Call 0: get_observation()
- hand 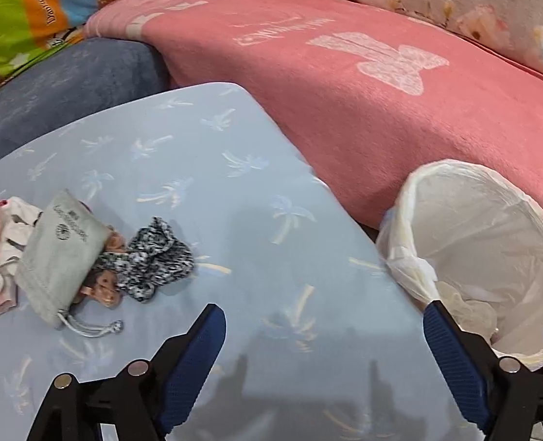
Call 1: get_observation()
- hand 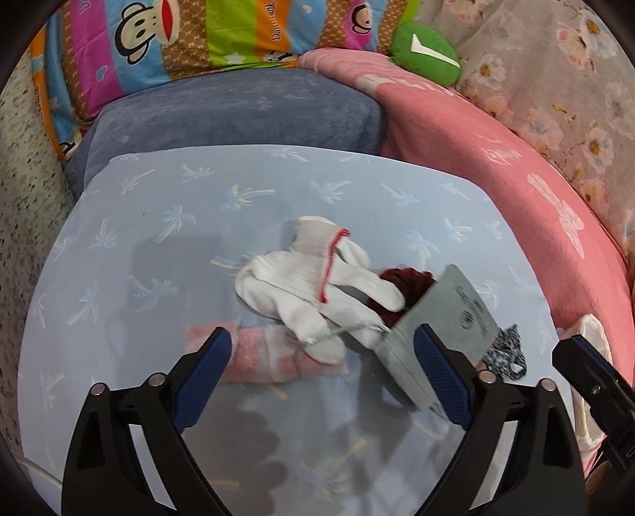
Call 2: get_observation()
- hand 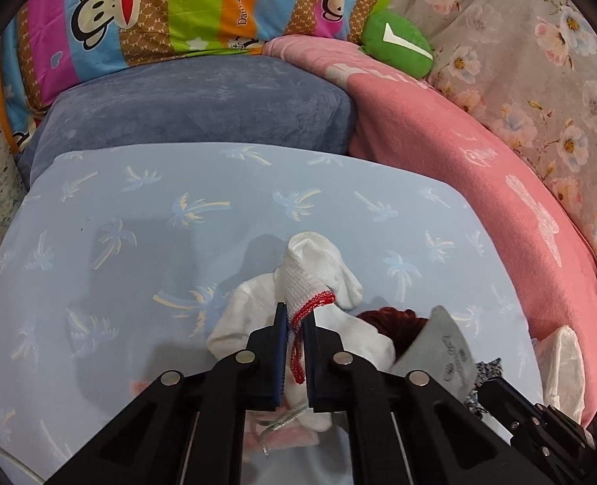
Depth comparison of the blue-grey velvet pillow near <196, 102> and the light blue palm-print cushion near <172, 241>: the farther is the blue-grey velvet pillow.
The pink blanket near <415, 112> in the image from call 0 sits 33.9 centimetres from the camera.
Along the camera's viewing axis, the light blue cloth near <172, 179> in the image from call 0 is 29.2 centimetres out.
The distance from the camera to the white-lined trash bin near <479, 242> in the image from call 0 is 35.2 centimetres.
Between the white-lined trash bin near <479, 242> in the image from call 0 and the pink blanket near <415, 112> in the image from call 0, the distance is 20.8 centimetres.
